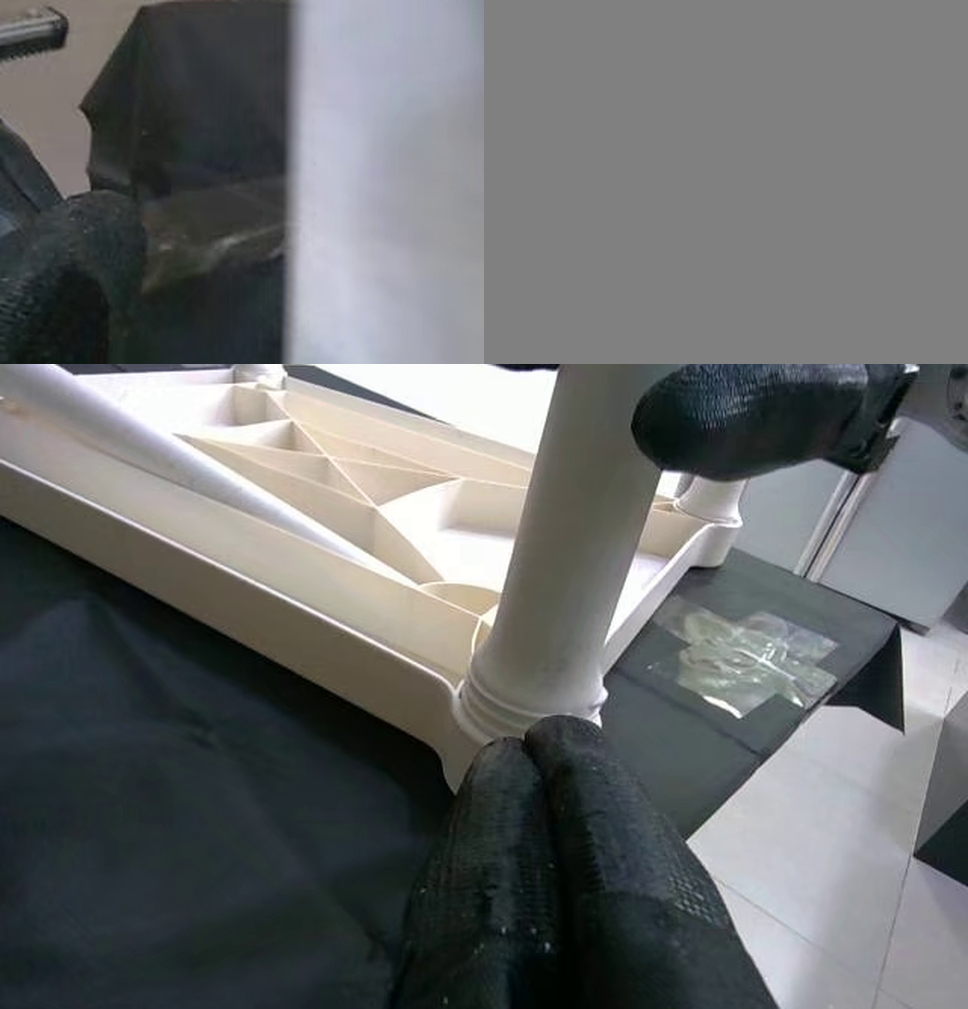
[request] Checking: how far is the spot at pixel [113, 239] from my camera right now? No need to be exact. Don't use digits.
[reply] nine centimetres
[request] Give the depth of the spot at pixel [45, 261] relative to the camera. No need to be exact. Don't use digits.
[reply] eight centimetres
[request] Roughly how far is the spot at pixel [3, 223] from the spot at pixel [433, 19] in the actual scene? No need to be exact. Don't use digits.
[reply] fourteen centimetres
